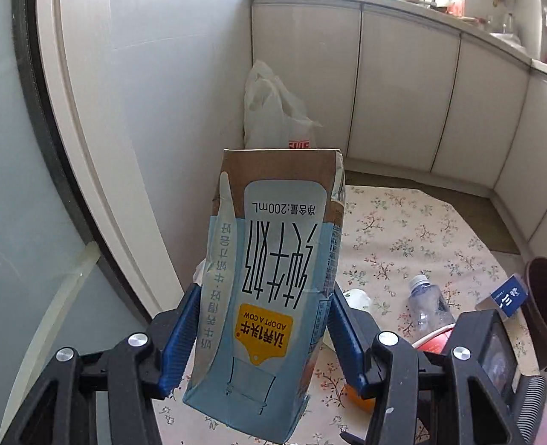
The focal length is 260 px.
Of the white plastic bag at pixel [271, 109] and the bottle at pixel [427, 304], the more remote from the camera is the white plastic bag.
The depth of the floral table at pixel [418, 232] is 485 millimetres.
The difference in camera distance, the point at [157, 150] minus the point at [303, 338], is 355 millimetres.
In this image, the depth of the point at [333, 212] is roughly 88 millimetres.
Of the point at [241, 86] and the point at [77, 299], nearest the camera position is the point at [77, 299].
In the real scene, the bottle at pixel [427, 304] and the white plastic bag at pixel [271, 109] are separated by 717 millimetres, point to point.
From the lens, the point at [396, 348] is about 69 millimetres away.
The Euclidean distance from the point at [77, 299] to the floral table at pixel [418, 232] measures 565 millimetres.
